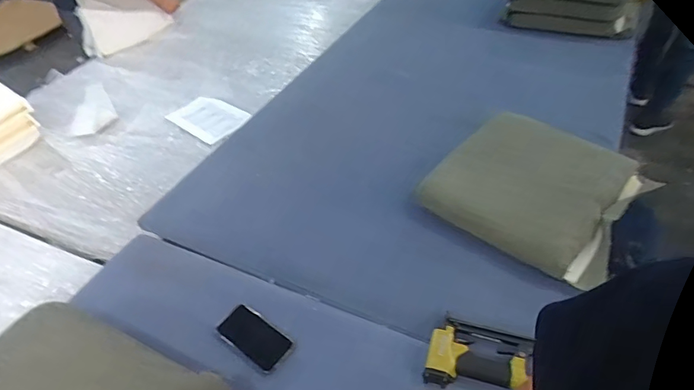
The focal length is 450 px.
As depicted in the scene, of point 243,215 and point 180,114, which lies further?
point 180,114

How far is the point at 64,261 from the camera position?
1344mm

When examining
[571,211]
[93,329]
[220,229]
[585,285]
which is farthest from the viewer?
[220,229]

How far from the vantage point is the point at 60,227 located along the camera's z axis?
4.711ft

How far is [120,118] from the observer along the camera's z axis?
1.938m

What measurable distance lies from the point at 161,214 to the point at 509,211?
90.6 centimetres

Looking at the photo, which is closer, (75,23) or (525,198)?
(525,198)

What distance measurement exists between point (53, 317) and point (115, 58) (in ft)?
7.031

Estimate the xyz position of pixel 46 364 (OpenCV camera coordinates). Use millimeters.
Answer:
(-512, 290, 770)

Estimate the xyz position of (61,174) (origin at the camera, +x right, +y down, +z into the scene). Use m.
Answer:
(-1.062, -0.076, 1.680)

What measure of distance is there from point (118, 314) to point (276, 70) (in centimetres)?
145.9

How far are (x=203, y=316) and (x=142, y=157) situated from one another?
0.952 m

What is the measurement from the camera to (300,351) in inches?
34.74

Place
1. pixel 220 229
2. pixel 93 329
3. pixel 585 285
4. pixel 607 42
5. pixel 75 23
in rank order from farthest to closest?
1. pixel 75 23
2. pixel 607 42
3. pixel 220 229
4. pixel 585 285
5. pixel 93 329

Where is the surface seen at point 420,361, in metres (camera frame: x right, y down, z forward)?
(0.139, 0.315, 0.856)

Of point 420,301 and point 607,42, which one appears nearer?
point 420,301

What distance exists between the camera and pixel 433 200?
1064mm

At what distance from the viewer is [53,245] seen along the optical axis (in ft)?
4.558

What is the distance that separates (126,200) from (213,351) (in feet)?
2.680

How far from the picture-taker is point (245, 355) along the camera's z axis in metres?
0.890

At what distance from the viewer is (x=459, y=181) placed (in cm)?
110.3

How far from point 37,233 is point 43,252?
4.01 inches

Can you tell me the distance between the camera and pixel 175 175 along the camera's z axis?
1571 millimetres
